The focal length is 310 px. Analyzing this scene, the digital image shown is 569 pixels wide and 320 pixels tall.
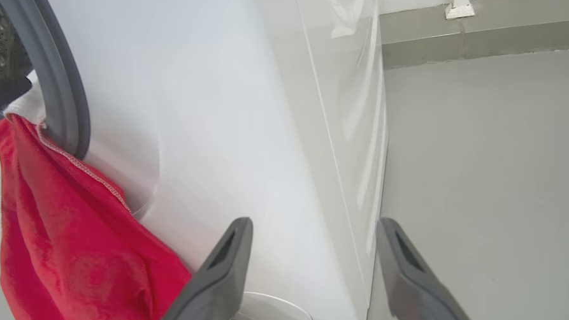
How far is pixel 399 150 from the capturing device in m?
0.64

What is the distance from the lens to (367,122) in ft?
1.32

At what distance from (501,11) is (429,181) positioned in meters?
0.61

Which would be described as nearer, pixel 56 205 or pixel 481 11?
pixel 56 205

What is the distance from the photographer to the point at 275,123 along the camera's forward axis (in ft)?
0.57

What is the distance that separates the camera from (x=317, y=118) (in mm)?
207

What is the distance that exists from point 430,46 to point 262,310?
0.78m

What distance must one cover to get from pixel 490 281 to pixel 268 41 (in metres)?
0.44

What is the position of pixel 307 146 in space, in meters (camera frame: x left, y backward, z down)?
(-0.014, -0.193, -0.008)

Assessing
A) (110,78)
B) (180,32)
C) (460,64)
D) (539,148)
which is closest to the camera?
(180,32)

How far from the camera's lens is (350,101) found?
0.991 ft

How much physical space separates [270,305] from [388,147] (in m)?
0.43

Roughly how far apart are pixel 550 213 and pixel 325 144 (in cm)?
44.3

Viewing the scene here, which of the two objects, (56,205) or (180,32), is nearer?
(180,32)

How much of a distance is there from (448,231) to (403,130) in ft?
0.91

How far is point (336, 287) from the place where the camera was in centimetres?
29.5

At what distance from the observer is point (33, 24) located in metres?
0.20

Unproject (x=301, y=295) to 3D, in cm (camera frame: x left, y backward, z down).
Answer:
(-1.8, -32.6, 14.5)

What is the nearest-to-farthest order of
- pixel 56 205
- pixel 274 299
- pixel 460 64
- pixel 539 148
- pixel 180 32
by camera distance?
pixel 180 32, pixel 56 205, pixel 274 299, pixel 539 148, pixel 460 64

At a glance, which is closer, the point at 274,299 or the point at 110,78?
the point at 110,78

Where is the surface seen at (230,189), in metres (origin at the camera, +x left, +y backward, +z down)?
(0.039, -0.227, 0.022)

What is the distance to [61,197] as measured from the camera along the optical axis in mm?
257

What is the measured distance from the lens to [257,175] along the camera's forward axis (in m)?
0.21
